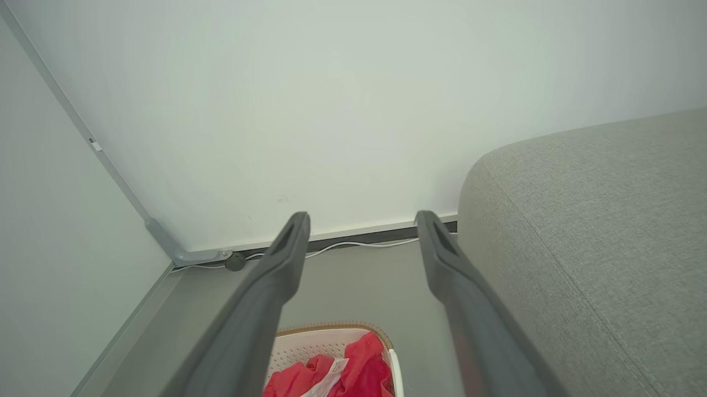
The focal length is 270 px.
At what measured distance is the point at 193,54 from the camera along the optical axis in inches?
21.67

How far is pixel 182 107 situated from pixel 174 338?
1.821 feet

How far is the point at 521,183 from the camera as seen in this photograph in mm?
370

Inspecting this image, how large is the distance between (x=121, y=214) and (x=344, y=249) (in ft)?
1.927

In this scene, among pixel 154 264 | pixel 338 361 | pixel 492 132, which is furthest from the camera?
pixel 154 264

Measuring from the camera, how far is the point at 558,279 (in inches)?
10.20

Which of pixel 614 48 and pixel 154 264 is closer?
pixel 614 48

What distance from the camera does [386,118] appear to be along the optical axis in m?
0.607

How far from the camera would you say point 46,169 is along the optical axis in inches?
21.22

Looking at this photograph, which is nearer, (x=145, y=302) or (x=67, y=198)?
(x=67, y=198)

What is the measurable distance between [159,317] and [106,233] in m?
0.262

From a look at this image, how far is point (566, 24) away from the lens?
1.599 ft

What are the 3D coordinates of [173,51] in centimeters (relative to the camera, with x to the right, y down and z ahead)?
(-37.0, -29.7, 54.9)

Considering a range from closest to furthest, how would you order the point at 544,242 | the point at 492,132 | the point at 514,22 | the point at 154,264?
the point at 544,242 < the point at 514,22 < the point at 492,132 < the point at 154,264

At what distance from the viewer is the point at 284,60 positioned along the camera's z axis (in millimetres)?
551

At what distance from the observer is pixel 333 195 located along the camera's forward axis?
721 mm

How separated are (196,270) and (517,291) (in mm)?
883

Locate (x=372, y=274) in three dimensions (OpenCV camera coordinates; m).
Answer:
(0.046, 0.197, 0.689)

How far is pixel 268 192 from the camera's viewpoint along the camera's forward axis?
2.373ft

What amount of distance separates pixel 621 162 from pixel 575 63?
12.53 inches

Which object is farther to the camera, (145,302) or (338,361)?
(145,302)

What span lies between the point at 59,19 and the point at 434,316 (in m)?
0.977

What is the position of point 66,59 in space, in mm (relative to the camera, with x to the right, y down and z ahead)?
(-621, -296, 555)
